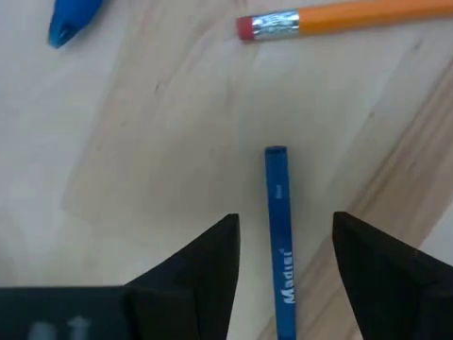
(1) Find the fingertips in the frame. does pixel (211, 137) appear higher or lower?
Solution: Higher.
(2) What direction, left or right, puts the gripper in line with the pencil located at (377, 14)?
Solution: Right.
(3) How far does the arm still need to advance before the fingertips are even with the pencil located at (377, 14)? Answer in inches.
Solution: Approx. 0.5 inches.
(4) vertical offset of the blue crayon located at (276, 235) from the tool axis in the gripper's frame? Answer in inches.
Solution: 0.2 inches down.
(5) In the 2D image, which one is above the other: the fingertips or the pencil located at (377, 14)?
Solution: The pencil located at (377, 14).
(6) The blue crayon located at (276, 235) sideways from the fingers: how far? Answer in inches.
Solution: 0.1 inches to the left.
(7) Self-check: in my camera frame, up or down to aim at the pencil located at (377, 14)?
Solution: Up.
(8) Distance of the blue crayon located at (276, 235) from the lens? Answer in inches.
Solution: Approx. 4.5 inches.
